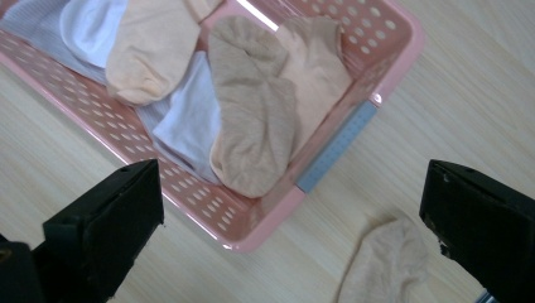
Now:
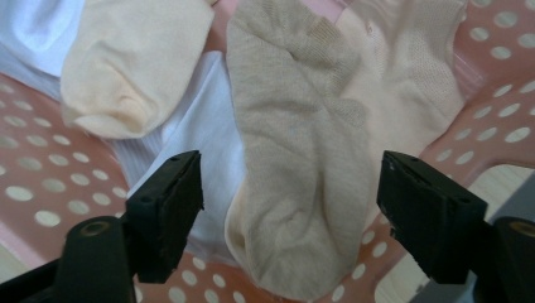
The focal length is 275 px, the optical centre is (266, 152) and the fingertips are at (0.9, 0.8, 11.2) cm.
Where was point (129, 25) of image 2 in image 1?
[149, 36]
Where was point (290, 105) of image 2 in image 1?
[246, 81]
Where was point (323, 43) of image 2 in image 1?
[266, 45]
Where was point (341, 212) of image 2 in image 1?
[277, 142]
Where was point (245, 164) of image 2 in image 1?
[221, 118]
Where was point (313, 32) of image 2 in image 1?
[259, 39]
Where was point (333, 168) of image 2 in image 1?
[272, 117]
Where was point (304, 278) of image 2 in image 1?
[258, 183]
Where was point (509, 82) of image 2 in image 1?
[372, 66]
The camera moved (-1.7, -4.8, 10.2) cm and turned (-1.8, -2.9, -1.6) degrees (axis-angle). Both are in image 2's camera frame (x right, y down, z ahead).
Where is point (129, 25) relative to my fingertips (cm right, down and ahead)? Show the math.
Same point in image 1: (149, 36)
Lens distortion: small
With the camera's turn undone = (149, 36) rotated by (1.8, 2.9, 1.6) degrees = (167, 25)
Disparity in x = 167 - 129 = 38 px
Pixels from centre = 167 - 266 = -99 px
Depth = (focal length * move right - pixels from centre * move ahead) / disparity = (275 * (-1.7) - (-99) * 10.2) / 38 = (-467.5 - (-1009.8)) / 38 = 542.3 / 38 = 14.3 cm
Right of the camera = (x - centre x) * depth / focal length = (129 - 266) * 14.3 / 275 = -7.1 cm
Down from the camera = (y - centre y) * depth / focal length = (25 - 152) * 14.3 / 275 = -6.6 cm
Offset = (right, down, depth) - fingertips = (-7.1, -6.6, 14.3) - (0.9, 0.8, 11.2) = (-8.0, -7.4, 3.1) cm
Would the fingertips close on that exact spot? no
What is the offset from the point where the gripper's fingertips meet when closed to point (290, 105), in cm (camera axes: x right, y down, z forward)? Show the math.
Same point in image 1: (246, 81)
Lens distortion: small
With the camera's turn undone = (246, 81) rotated by (1.8, 2.9, 1.6) degrees = (262, 72)
Disparity in y = 72 - 105 = -33 px
Pixels from centre = 72 - 152 = -80 px
Depth = (focal length * move down - pixels from centre * move ahead) / disparity = (275 * (-4.8) - (-80) * 10.2) / (-33) = (-1320 - (-816)) / (-33) = -504 / (-33) = 15.3 cm
Right of the camera = (x - centre x) * depth / focal length = (290 - 266) * 15.3 / 275 = 1.3 cm
Down from the camera = (y - centre y) * depth / focal length = (105 - 152) * 15.3 / 275 = -2.6 cm
Offset = (right, down, depth) - fingertips = (1.3, -2.6, 15.3) - (0.9, 0.8, 11.2) = (0.4, -3.4, 4.1) cm
Would the fingertips close on that exact spot? no
